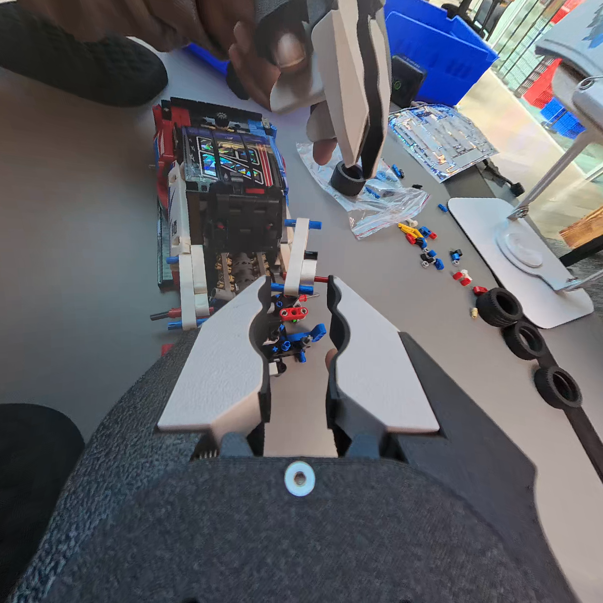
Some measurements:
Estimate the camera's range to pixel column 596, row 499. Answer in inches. 9.0
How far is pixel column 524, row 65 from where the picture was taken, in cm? 368.9
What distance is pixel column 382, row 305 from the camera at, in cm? 26.4
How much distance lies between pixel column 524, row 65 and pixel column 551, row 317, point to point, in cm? 563.8
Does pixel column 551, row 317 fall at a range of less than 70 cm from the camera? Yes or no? Yes.
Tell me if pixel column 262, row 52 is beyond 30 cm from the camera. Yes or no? No.
